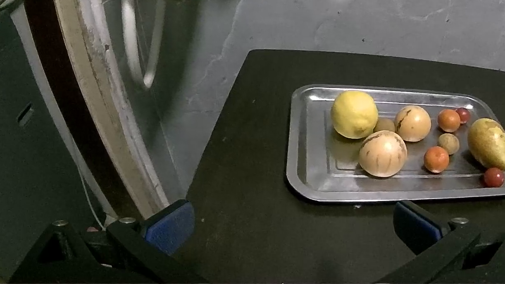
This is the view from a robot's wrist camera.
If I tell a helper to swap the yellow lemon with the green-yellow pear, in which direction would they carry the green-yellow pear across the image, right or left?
Left.
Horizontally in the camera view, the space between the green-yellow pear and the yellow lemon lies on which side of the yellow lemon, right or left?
Right.
